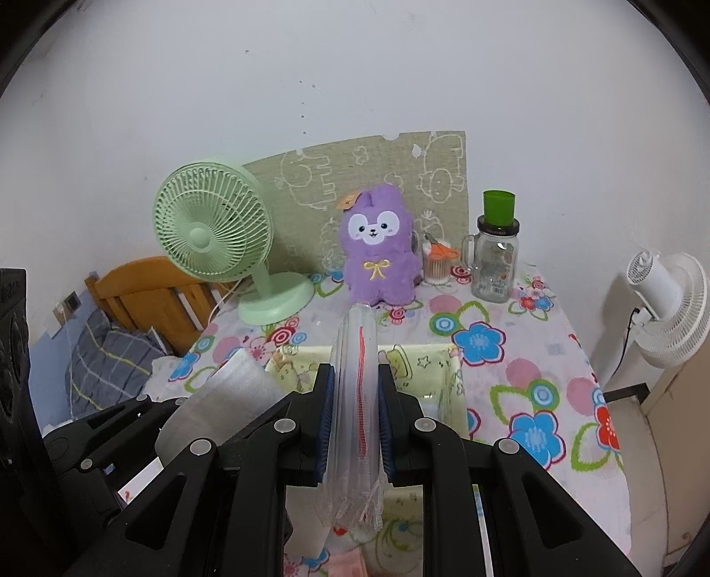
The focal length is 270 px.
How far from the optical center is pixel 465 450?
7.1 cm

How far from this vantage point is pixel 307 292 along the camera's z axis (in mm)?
560

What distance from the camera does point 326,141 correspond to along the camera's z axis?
1.523 feet

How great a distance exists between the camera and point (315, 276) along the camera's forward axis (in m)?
0.625

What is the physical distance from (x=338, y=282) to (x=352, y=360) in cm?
47.8

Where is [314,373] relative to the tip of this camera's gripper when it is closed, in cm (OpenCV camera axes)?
(-4.6, 4.3, 17.9)

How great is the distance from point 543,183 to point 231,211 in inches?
22.80

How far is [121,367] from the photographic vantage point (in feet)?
2.274

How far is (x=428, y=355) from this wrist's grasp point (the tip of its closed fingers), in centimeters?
15.6

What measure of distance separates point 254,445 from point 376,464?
4.7 cm

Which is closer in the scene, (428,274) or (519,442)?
(519,442)

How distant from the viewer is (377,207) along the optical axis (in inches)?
18.84

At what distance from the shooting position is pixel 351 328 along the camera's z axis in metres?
0.132

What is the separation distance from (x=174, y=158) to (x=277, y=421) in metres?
0.727

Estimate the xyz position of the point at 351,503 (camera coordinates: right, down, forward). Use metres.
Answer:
(-0.001, 0.072, 0.079)

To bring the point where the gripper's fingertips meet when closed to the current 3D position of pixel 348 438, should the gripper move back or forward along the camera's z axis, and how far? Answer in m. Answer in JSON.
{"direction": "back", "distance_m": 0.033}

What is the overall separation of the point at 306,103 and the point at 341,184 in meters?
0.188

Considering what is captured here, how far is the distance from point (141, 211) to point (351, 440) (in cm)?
88.4

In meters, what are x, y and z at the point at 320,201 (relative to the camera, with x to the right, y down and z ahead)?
(-0.069, -0.216, 0.544)

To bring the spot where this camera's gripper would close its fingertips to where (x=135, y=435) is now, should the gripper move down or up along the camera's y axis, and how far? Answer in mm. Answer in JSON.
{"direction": "down", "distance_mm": 21}

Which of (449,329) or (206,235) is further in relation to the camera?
(449,329)

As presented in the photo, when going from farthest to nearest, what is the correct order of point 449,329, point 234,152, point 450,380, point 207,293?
point 207,293, point 234,152, point 449,329, point 450,380

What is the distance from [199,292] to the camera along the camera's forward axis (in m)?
0.719

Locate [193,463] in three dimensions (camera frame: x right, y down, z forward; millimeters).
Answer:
(-44, 44, 57)

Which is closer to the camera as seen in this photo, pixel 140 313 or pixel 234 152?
pixel 234 152

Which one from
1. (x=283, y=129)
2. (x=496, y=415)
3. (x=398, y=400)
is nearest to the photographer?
(x=398, y=400)

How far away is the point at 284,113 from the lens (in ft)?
1.428
